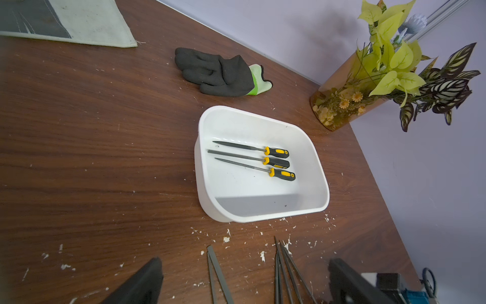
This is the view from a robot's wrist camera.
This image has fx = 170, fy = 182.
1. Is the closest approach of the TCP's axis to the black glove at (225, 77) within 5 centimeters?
No.
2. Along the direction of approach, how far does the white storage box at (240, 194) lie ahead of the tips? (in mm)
177 millimeters forward.
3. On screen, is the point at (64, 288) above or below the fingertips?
In the image, the point at (64, 288) is below the fingertips.
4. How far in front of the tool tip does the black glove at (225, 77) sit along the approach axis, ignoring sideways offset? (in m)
0.341 meters from the fingertips.
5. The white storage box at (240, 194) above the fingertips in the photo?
Yes.
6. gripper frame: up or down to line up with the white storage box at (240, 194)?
Move down.
